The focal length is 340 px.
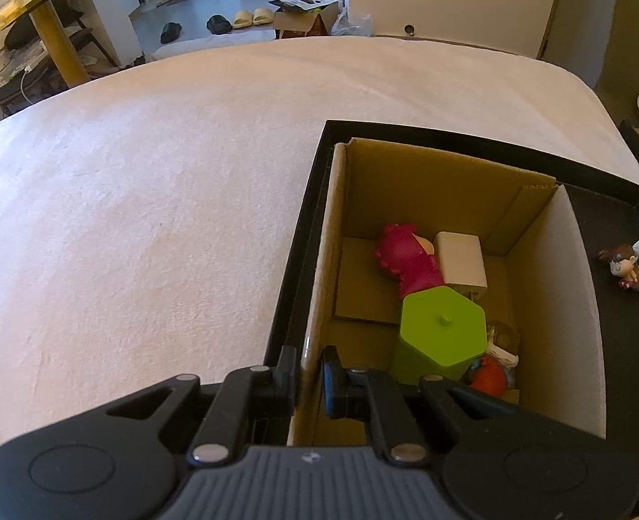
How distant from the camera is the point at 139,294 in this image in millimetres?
254

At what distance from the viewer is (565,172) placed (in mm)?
280

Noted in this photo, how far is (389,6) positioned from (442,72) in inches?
41.06

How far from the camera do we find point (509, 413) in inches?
2.64

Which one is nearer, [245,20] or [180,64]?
[180,64]

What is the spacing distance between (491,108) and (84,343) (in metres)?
0.503

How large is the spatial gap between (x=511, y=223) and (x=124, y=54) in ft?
5.908

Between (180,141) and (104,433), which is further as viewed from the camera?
(180,141)

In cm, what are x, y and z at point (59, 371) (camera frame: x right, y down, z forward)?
(-23.0, 9.7, 22.1)

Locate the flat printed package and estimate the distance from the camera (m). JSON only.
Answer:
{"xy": [303, 3], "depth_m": 1.100}

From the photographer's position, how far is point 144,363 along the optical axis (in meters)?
0.224

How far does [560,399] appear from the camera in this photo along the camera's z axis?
5.67 inches

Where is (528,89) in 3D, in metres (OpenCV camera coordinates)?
(0.300, -0.247, 0.370)

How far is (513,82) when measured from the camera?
37.8 centimetres

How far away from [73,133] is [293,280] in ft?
1.521

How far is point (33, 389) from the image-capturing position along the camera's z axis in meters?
0.212

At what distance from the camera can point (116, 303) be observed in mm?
251

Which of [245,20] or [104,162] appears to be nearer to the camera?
[104,162]
